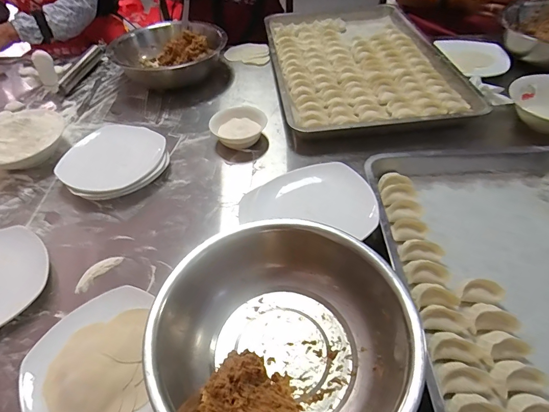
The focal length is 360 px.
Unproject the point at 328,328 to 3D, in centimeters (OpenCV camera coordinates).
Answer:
(6.7, 15.5, 45.6)

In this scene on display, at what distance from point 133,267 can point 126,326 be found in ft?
0.351

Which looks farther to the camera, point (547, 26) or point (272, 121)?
point (547, 26)

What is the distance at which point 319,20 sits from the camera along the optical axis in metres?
1.038

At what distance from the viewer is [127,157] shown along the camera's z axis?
0.653 meters

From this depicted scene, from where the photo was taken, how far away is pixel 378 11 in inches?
41.93

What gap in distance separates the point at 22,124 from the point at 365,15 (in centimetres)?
92.9

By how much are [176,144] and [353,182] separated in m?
0.370

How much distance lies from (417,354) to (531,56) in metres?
0.810

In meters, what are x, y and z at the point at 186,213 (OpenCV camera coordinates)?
(-0.149, 0.014, 0.596)

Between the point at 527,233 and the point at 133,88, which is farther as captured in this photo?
the point at 133,88

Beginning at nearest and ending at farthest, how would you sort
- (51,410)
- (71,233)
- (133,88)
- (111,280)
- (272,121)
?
(51,410), (111,280), (71,233), (272,121), (133,88)

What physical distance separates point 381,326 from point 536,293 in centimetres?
22.6

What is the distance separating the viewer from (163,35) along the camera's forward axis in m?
0.915

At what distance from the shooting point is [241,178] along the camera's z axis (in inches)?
25.43

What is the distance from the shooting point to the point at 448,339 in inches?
16.41

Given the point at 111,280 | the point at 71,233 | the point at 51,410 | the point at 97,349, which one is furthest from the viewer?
the point at 71,233

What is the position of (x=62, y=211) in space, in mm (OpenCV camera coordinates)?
(-368, 10, 609)

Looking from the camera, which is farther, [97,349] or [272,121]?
[272,121]

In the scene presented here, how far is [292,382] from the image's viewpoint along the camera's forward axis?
41.2cm

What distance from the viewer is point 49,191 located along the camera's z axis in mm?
640

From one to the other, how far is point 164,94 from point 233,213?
0.440 metres

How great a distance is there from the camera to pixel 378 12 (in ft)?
3.486
